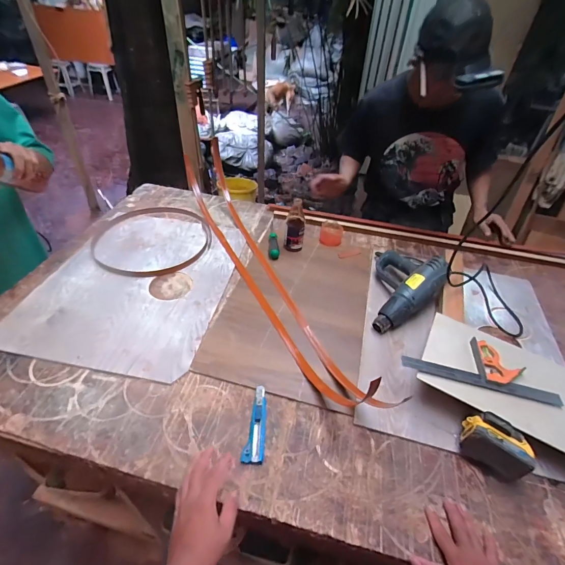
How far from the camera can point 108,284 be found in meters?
0.92

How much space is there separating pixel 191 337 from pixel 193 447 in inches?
10.20

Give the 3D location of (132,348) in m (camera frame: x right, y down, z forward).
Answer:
(-0.345, 0.152, 0.768)

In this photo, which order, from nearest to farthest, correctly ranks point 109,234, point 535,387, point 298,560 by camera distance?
point 535,387 < point 298,560 < point 109,234

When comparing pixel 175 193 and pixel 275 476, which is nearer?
pixel 275 476

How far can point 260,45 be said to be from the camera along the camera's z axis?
179.3 cm

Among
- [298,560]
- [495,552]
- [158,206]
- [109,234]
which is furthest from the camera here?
[158,206]

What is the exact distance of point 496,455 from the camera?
57.2 cm

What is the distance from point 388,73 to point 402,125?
2.613ft

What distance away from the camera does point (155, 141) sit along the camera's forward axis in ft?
7.63

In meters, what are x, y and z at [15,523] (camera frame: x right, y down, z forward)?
(-0.965, 0.868, 1.203)

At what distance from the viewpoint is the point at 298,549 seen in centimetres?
90.3

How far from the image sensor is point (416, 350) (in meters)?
0.79

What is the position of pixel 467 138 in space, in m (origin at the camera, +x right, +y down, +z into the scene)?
(0.604, -0.471, 1.092)

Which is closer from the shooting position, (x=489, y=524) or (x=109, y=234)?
(x=489, y=524)

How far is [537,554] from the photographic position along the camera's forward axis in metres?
0.53

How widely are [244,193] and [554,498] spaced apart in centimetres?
235.0

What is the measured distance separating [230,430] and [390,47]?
180.7 centimetres

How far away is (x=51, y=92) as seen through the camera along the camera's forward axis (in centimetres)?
214.0

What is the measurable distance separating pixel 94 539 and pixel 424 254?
151.4 centimetres

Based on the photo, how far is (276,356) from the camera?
0.78 m

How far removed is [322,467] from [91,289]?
0.73 metres

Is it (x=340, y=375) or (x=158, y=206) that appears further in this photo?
(x=158, y=206)
